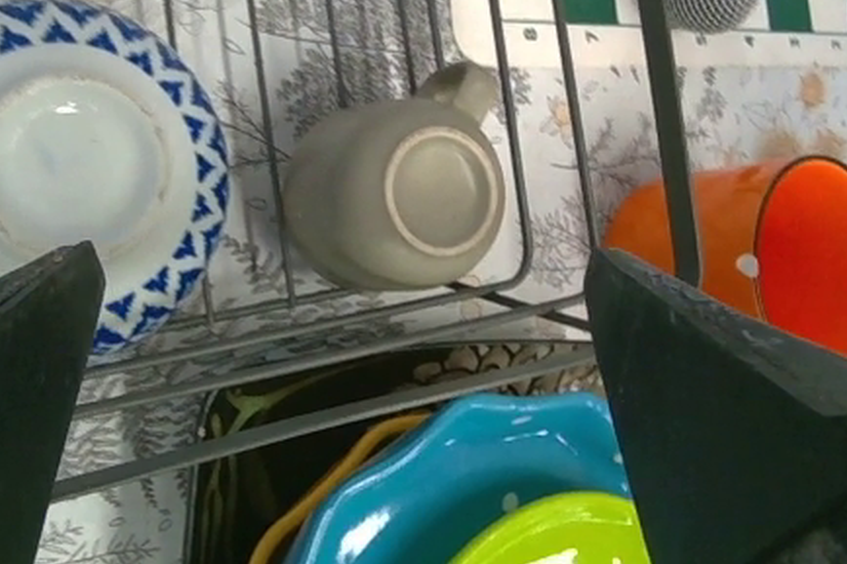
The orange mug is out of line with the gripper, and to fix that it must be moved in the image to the left.
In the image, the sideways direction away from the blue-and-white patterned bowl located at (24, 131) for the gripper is right.
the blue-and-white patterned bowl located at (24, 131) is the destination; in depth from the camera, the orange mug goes closer
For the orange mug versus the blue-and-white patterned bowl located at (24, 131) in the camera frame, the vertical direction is down.
